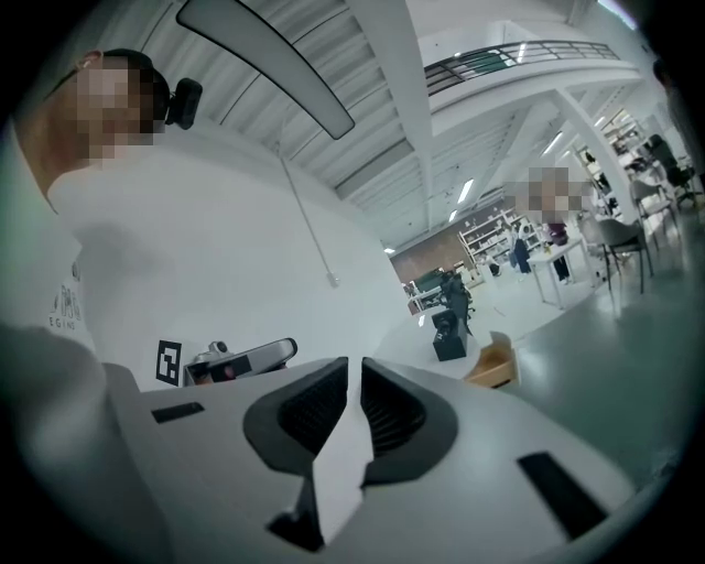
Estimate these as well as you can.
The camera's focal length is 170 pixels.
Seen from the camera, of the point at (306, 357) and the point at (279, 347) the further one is the point at (306, 357).
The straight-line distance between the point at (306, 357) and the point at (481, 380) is 752mm.
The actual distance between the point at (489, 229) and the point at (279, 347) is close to 6736mm.
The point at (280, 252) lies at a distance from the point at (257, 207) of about 280mm.
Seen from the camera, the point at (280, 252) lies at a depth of 777mm.
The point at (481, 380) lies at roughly 541mm from the camera.
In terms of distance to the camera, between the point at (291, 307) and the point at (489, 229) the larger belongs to the point at (489, 229).
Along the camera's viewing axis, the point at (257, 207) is 755mm out.
